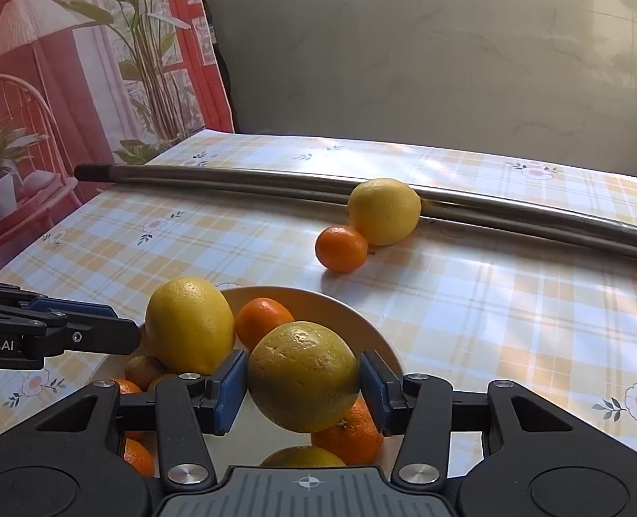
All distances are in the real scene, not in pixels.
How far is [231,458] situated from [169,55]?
1.026 metres

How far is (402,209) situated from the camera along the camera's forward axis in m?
0.304

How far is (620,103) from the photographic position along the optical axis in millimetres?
982

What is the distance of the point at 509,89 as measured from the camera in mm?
1189

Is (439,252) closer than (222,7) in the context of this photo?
Yes

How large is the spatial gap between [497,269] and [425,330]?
0.286ft

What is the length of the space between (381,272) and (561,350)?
0.149 meters

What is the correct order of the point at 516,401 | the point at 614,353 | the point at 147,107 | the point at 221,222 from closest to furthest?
1. the point at 516,401
2. the point at 614,353
3. the point at 221,222
4. the point at 147,107

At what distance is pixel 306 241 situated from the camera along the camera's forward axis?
13.94 inches

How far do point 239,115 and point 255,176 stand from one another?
1.548 meters

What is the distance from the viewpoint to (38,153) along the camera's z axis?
71.0cm

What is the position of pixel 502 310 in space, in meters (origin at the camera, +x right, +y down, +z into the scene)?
(0.129, 0.036, 0.253)

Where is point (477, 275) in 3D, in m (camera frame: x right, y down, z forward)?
(0.123, 0.013, 0.286)

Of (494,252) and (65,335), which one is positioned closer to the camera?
(65,335)

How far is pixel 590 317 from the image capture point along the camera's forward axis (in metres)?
0.230

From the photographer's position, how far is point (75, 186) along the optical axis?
81.5 centimetres

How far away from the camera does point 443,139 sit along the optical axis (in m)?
1.434

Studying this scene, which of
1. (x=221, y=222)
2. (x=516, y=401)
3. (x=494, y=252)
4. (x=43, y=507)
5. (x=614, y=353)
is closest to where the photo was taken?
(x=43, y=507)

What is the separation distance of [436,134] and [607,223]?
1.272m

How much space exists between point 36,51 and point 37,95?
0.107 m

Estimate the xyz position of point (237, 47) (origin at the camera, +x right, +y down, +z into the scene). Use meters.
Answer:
(-0.365, -0.974, 1.593)

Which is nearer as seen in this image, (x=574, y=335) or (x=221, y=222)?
(x=574, y=335)

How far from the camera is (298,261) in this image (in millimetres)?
332
